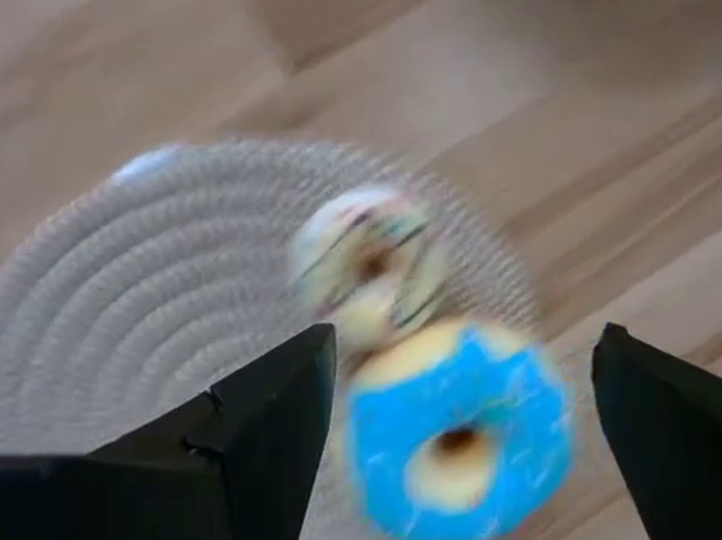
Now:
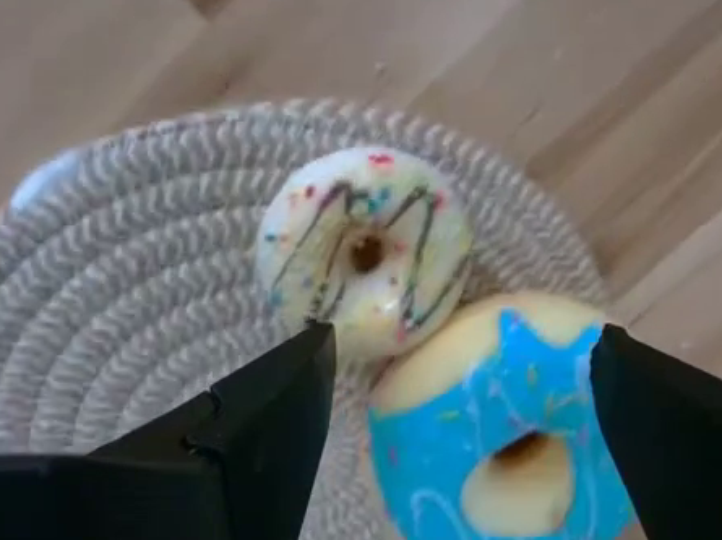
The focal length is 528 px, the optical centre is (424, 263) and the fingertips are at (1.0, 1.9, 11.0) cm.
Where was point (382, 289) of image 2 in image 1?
[380, 296]
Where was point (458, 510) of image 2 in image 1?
[400, 479]
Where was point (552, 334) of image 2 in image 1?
[496, 352]
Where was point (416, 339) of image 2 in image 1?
[396, 337]
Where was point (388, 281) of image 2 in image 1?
[386, 290]
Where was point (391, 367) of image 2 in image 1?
[371, 358]
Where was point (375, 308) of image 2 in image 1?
[371, 308]
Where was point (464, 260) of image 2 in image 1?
[441, 286]
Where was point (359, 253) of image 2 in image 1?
[370, 266]
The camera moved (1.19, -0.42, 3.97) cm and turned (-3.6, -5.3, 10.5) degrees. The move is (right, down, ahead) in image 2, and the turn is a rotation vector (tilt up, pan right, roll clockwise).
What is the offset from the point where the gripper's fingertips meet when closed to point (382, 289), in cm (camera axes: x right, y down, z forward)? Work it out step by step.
Same point in image 1: (380, 296)
Lens distortion: small
Without the rotation = (380, 296) rotated by (3.6, 5.3, -10.5) degrees = (432, 266)
Parallax in x = 432 - 382 = 50 px
Pixels from centre = 432 - 424 = 8 px
Depth = (focal length × move right - pixels from centre × move ahead) / parallax = (528 × 1.19 - 8 × 3.97) / 50 = (628.32 - 31.76) / 50 = 596.56 / 50 = 11.9 cm
Right of the camera = (x - centre x) × depth / focal length = (382 - 424) × 11.9 / 528 = -0.9 cm
Down from the camera = (y - centre y) × depth / focal length = (289 - 263) × 11.9 / 528 = 0.6 cm
Offset = (right, down, depth) - fingertips = (-0.9, 0.6, 11.9) - (1.0, 1.9, 11.0) = (-1.9, -1.3, 0.9) cm
If I closed now, would that point be between the fingertips? maybe
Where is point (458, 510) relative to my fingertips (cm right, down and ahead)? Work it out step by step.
Same point in image 1: (400, 479)
Lens distortion: small
Without the rotation = (400, 479) rotated by (3.6, 5.3, -10.5) degrees = (485, 438)
Parallax in y = 438 - 510 = -72 px
Pixels from centre = 438 - 263 = 175 px
Depth = (focal length × move down - pixels from centre × move ahead) / parallax = (528 × (-0.42) - 175 × 3.97) / (-72) = (-221.76 - 694.75) / (-72) = -916.51 / (-72) = 12.7 cm
Right of the camera = (x - centre x) × depth / focal length = (458 - 424) × 12.7 / 528 = 0.8 cm
Down from the camera = (y - centre y) × depth / focal length = (510 - 263) × 12.7 / 528 = 5.9 cm
Offset = (right, down, depth) - fingertips = (0.8, 5.9, 12.7) - (1.0, 1.9, 11.0) = (-0.2, 4.0, 1.7) cm
If I closed now, would that point be between the fingertips? no
